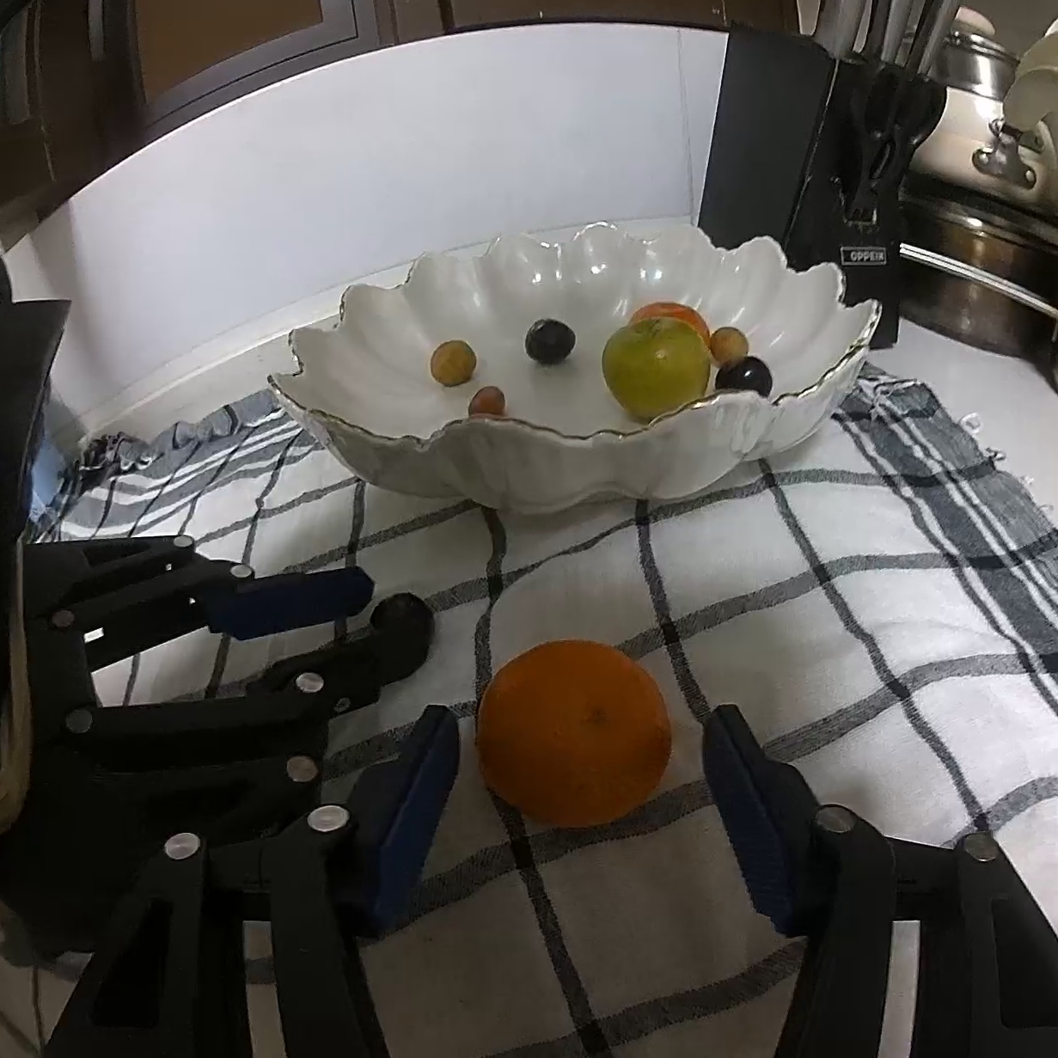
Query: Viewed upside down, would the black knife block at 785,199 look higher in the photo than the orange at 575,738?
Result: no
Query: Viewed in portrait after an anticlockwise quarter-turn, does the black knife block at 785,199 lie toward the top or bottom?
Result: top
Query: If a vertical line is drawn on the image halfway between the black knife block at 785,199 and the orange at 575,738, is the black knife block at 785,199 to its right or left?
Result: right
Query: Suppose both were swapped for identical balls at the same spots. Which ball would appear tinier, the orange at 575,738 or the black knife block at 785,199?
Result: the black knife block
